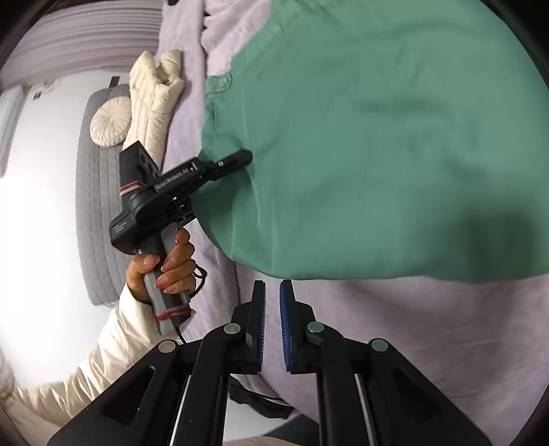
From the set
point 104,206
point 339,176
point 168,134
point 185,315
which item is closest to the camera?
point 339,176

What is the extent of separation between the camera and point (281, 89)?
0.18 m

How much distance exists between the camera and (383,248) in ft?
0.43

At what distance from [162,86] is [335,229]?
1.350 feet

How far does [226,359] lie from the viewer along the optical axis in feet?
0.21

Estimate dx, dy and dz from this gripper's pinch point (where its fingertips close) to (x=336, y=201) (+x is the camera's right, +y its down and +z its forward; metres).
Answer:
(0.051, -0.063, 0.030)

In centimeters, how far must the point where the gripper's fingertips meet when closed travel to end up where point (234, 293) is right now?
20.6

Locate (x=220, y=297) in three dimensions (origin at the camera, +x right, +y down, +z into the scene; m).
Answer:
(-0.082, 0.103, 0.337)

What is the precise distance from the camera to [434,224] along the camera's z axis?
0.342ft

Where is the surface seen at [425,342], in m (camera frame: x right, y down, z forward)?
(0.115, 0.079, 0.109)

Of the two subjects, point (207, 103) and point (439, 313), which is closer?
point (439, 313)

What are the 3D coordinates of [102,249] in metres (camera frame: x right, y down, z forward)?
(-1.067, 0.090, 1.049)

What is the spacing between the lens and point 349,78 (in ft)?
0.41

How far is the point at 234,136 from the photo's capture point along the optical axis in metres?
0.25

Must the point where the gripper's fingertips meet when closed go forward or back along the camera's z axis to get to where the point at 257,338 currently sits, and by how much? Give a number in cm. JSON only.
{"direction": "back", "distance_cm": 5.5}

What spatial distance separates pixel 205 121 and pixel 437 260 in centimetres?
34.0

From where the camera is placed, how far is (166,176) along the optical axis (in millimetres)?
176

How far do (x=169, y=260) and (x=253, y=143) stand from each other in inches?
6.22

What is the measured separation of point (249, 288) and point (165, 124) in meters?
0.39

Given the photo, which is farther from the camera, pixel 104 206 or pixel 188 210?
pixel 104 206

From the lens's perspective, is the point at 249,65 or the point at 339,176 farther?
the point at 249,65

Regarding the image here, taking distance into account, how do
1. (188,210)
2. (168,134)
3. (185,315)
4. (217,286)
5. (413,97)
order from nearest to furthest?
(413,97) → (185,315) → (188,210) → (217,286) → (168,134)

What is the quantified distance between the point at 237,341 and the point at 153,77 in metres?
0.49

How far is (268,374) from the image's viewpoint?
0.911 ft

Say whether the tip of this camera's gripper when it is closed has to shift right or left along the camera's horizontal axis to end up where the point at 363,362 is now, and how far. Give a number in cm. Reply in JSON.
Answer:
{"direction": "right", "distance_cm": 3.3}

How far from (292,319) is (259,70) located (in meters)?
0.26

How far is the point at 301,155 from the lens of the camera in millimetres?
178
